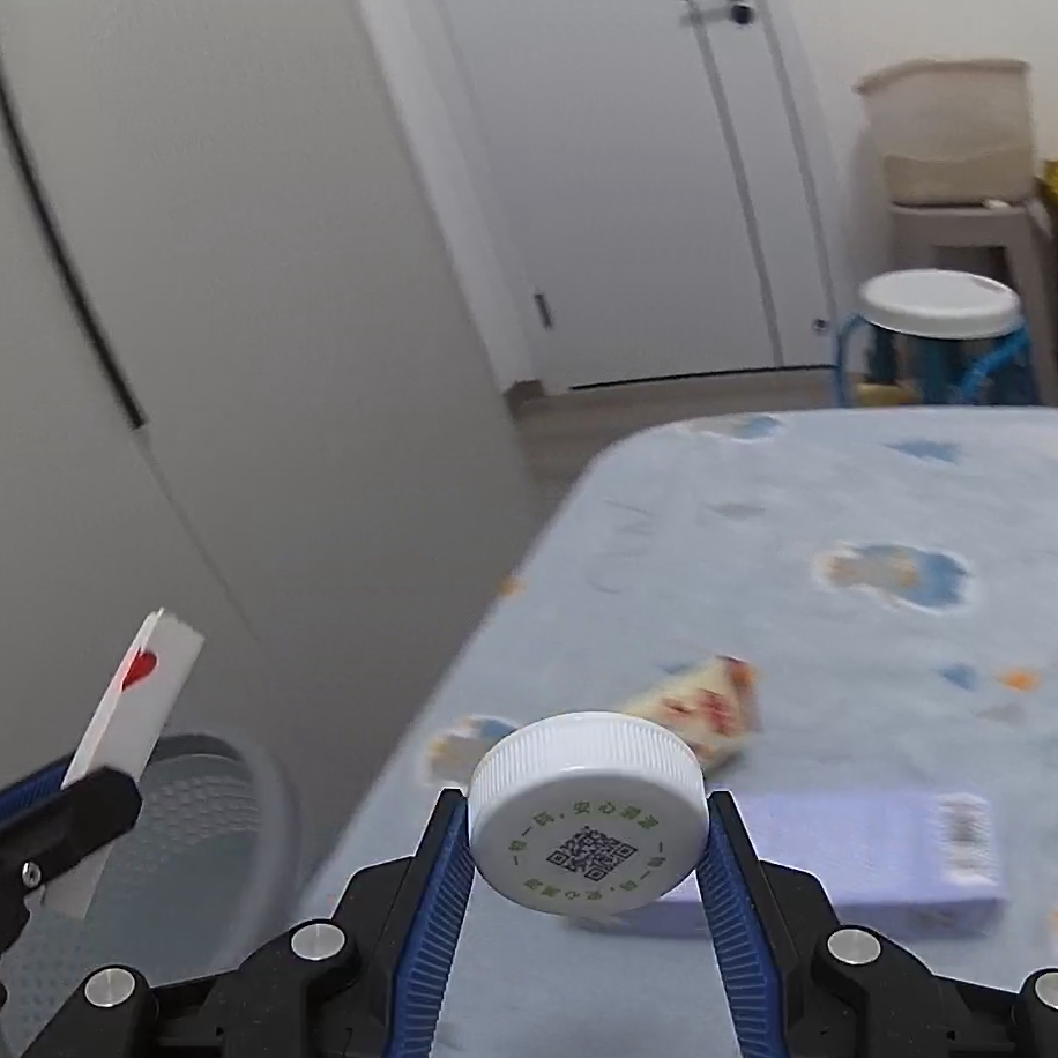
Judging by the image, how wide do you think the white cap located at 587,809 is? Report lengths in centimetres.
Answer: 3.7 cm.
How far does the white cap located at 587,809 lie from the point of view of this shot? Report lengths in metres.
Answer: 0.104 m.
